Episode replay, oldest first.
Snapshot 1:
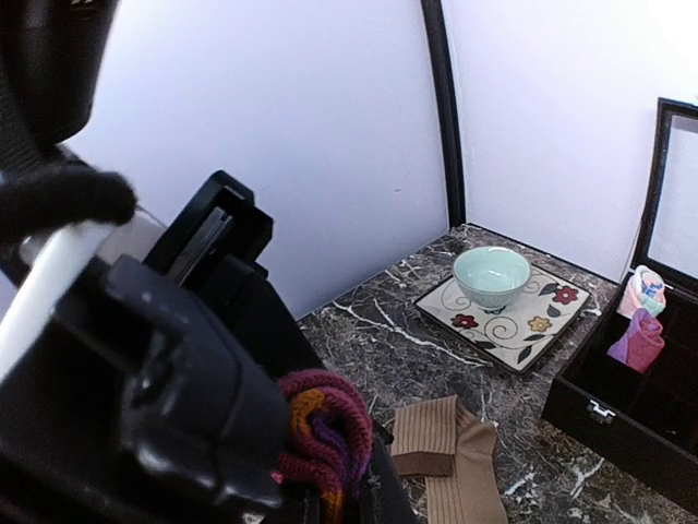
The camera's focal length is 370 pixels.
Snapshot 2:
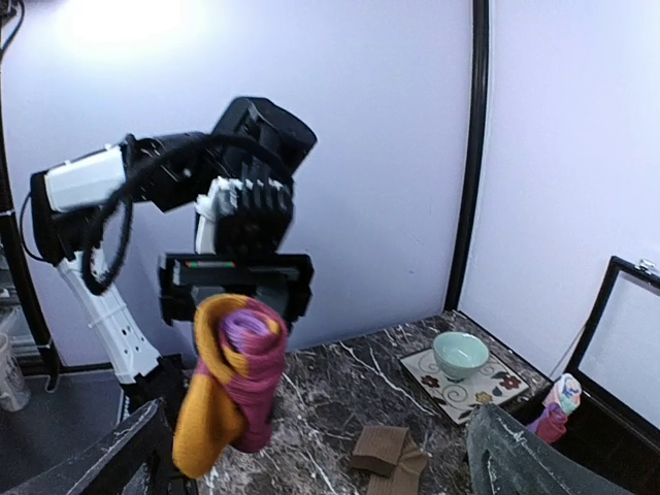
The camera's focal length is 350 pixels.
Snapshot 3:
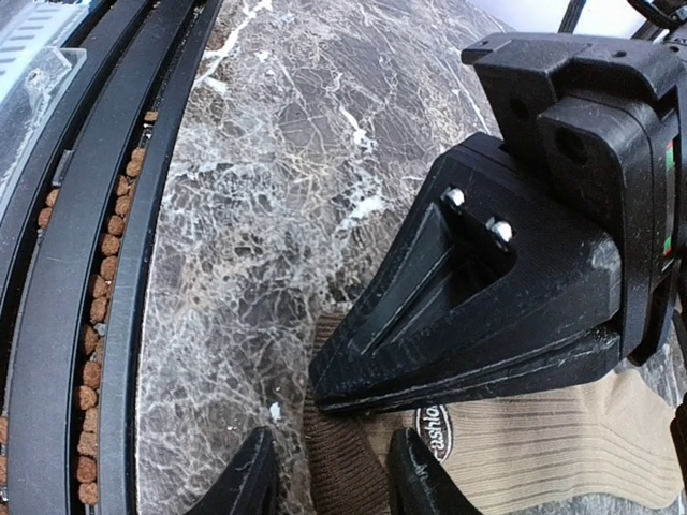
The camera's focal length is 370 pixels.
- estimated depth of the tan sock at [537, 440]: 12.5 cm.
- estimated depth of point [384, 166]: 17.0 cm.
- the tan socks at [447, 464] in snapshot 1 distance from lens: 34.3 cm.
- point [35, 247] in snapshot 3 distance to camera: 10.0 cm.
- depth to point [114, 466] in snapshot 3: 7.8 cm.
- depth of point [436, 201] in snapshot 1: 78.0 cm.
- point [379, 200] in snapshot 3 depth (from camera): 15.8 cm.
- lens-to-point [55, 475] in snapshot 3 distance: 6.9 cm.
